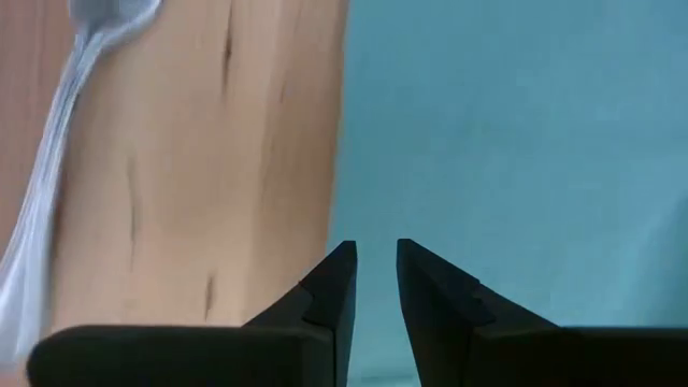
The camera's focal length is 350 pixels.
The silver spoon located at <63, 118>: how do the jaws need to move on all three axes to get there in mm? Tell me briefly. Move 101 millimeters to the left, 41 millimeters up and 15 millimeters forward.
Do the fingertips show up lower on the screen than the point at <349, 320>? No.
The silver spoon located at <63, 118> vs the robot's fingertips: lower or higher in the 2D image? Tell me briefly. In the 2D image, the silver spoon located at <63, 118> appears higher than the robot's fingertips.
